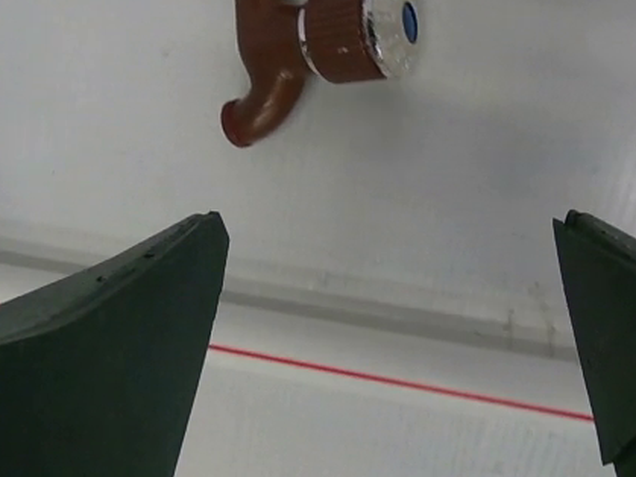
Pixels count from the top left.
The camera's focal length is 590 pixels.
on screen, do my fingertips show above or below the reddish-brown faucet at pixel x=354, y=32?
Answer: below
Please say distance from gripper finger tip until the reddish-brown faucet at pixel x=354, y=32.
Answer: ~79 mm
